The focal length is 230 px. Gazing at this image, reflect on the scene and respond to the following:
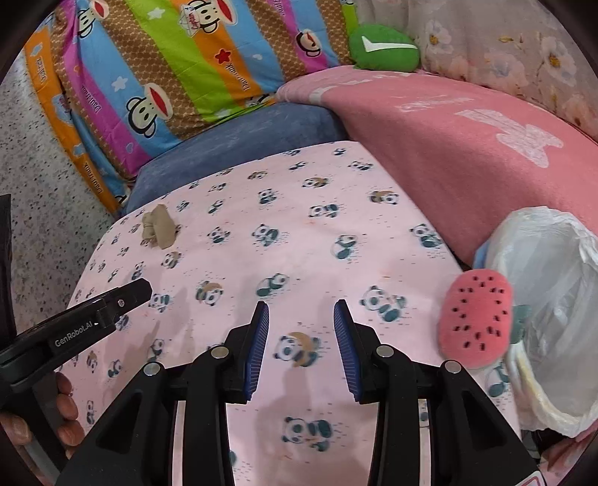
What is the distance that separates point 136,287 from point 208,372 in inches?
4.92

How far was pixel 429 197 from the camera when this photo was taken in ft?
1.36

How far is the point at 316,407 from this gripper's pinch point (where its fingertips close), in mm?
75

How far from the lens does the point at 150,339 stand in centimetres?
20.6

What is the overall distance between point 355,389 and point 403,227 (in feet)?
0.63

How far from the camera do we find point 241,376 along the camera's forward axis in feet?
0.23

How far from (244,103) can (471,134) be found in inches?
35.48

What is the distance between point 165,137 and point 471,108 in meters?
1.04

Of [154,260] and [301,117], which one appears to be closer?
[154,260]

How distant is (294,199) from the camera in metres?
0.31

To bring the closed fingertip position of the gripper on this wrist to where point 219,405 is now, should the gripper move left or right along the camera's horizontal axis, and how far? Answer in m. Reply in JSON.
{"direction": "left", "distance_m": 0.025}

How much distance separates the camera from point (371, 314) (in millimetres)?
175

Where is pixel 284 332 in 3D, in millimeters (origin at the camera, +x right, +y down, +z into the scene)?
(-13, 66, 183)

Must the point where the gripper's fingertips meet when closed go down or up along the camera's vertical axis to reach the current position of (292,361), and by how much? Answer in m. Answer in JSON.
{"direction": "down", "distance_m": 0.048}

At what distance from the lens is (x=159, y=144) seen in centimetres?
75.3

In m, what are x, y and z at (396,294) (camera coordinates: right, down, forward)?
(0.079, 0.035, 0.178)

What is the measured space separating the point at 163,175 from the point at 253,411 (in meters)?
0.65

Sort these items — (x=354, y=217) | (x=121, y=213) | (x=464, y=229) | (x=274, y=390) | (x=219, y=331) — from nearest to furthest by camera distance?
(x=274, y=390) → (x=219, y=331) → (x=354, y=217) → (x=464, y=229) → (x=121, y=213)

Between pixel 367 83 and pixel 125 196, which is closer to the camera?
pixel 367 83

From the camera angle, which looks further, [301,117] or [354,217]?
[301,117]

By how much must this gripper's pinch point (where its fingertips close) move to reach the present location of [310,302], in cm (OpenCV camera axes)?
(0.8, 0.7, 6.7)

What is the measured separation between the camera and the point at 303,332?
17.9 cm

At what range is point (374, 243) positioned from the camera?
22.1 centimetres

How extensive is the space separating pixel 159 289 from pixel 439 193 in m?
0.49

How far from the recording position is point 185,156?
2.083 ft

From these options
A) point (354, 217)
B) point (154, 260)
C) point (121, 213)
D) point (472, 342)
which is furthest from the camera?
point (121, 213)

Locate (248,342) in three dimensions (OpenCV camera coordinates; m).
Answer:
(-0.021, 0.037, 0.087)
